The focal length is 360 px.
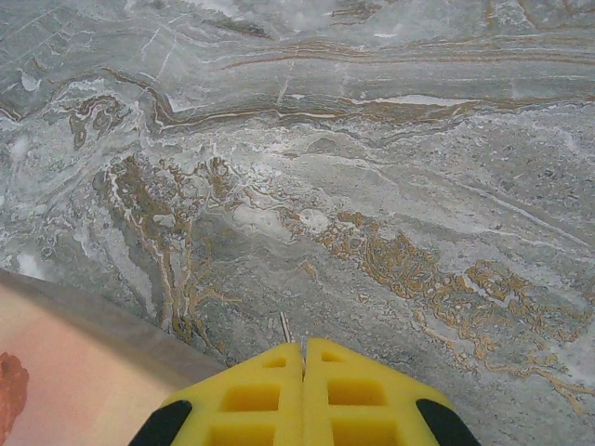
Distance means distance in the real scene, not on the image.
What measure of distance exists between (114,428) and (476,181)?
184mm

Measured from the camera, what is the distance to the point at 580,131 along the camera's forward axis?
0.18 meters

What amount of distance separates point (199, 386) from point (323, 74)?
21.4 centimetres

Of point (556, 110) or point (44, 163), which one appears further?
point (44, 163)

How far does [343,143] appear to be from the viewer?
21.3 cm

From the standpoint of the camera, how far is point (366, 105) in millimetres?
219

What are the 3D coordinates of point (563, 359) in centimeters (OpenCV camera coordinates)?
(11.0, 5.6, 14.8)

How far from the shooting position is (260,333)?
0.598 feet

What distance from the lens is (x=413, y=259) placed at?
0.18m

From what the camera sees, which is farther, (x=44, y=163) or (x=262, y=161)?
(x=44, y=163)

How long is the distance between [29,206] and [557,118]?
33.6cm

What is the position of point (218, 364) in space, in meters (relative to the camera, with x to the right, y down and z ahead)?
(-0.039, 0.069, 0.176)

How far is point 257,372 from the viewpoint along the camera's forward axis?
0.07 m

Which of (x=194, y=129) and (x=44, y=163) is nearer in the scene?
(x=194, y=129)

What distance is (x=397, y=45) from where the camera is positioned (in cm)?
23.2

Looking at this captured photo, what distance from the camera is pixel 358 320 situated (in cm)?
17.4

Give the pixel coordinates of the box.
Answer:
(73,372)

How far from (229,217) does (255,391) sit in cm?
14.8
